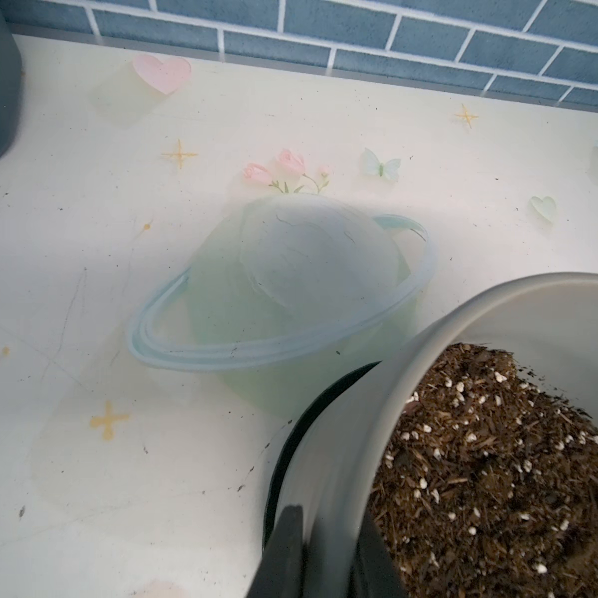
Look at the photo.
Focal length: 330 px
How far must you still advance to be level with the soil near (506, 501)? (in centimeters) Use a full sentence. Measured along the approach axis, the fingertips are short of the soil near (506, 501) by 4 centimeters.
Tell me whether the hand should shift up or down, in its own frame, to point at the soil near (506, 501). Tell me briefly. Move down.
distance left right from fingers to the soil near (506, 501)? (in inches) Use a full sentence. Centering the tool tip on the soil near (506, 501) calls for a sideways translation of 3 inches right.
